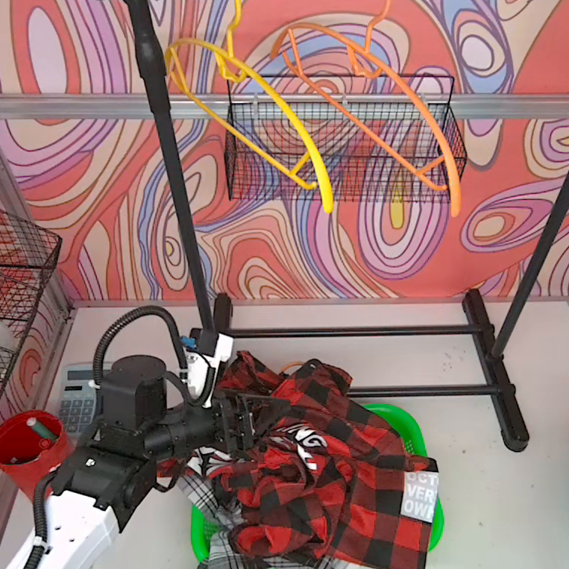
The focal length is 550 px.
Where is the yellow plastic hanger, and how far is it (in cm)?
(214, 83), 90.9 cm
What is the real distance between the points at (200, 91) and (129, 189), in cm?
24.4
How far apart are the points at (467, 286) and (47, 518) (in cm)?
100.4
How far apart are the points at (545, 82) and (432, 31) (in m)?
0.216
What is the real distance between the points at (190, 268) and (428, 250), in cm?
54.0
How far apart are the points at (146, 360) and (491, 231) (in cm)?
82.3
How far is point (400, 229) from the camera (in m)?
1.136
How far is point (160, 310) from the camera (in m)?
0.571
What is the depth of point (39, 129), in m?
0.948
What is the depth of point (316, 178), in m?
0.612
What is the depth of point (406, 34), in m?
0.863
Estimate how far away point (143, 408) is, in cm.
57.5
